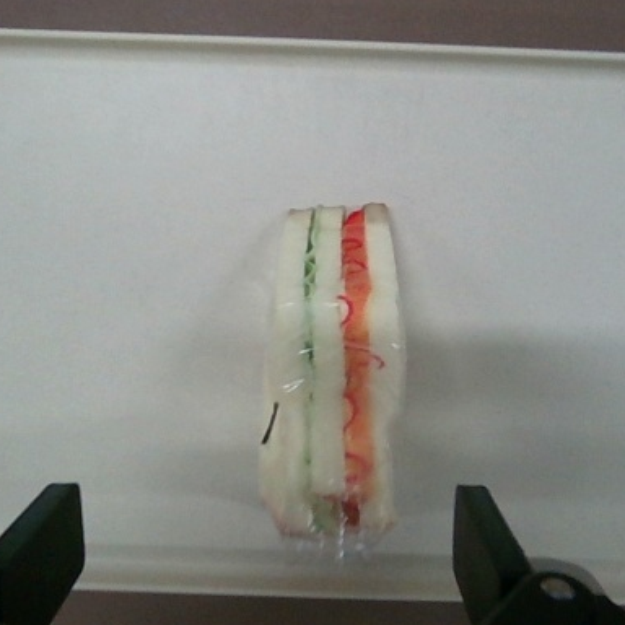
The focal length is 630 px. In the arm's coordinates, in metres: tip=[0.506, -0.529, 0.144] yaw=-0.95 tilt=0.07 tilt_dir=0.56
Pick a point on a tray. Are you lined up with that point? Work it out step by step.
Tray: at (57, 218)
Where the gripper would land: (284, 422)
Error right in the picture ≈ -0.109 m
Error up in the picture ≈ 0.074 m
Picture right, in the arm's axes = (cos(yaw), sin(yaw)) = (cos(-0.95), sin(-0.95)) = (0.582, -0.813)
Picture up, in the arm's axes = (-sin(yaw), cos(yaw)) = (0.813, 0.582)
Move = error right * picture right + error up * picture up = -0.109 * (0.582, -0.813) + 0.074 * (0.813, 0.582) = (-0.003, 0.132) m
Goal = tip + move = (0.506, -0.529) + (-0.003, 0.132) = (0.503, -0.397) m
Distance to move = sqrt((-0.003)^2 + 0.132^2) = 0.132 m
Lined up (within 0.02 m)? 0.132 >= 0.02, so no
